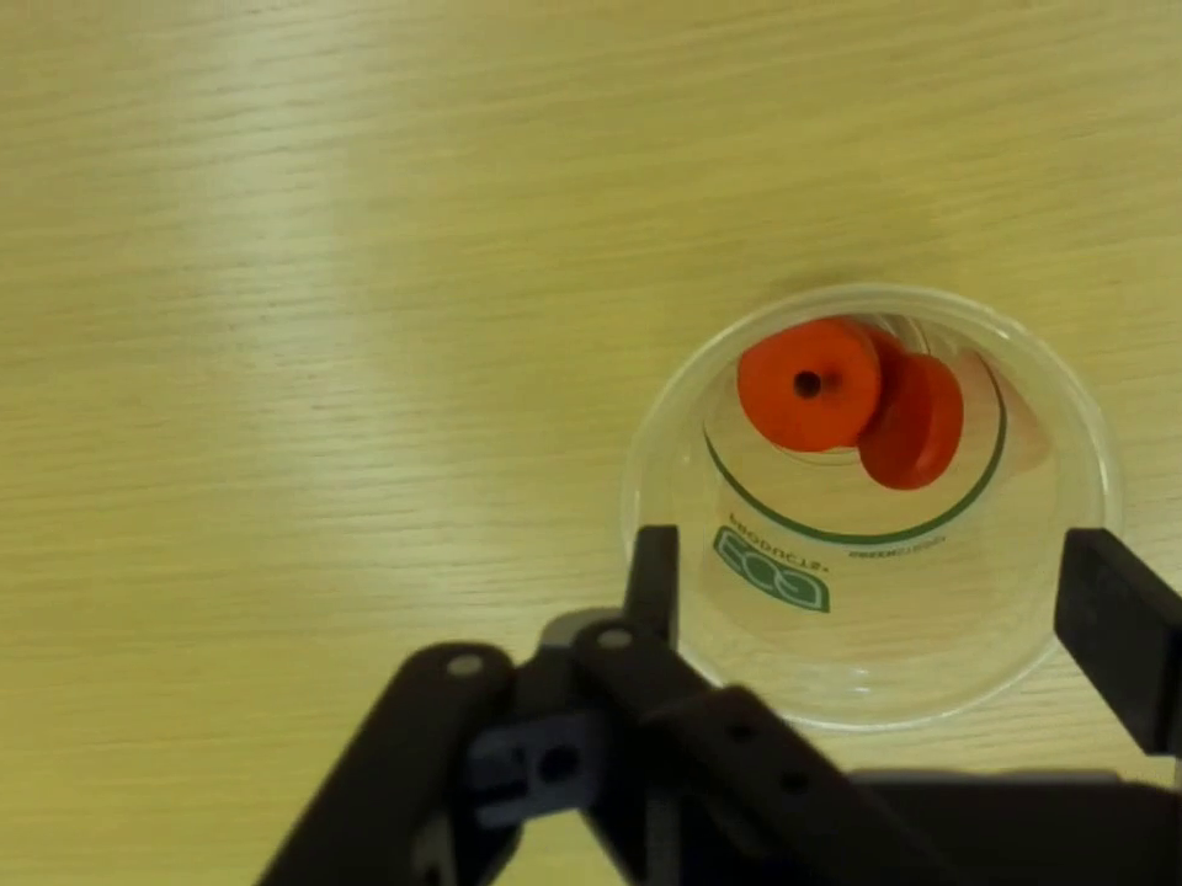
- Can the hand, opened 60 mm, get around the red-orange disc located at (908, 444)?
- yes
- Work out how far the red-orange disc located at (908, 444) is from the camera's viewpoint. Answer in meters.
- 0.241 m
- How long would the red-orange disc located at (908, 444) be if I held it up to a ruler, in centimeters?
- 3.6 cm
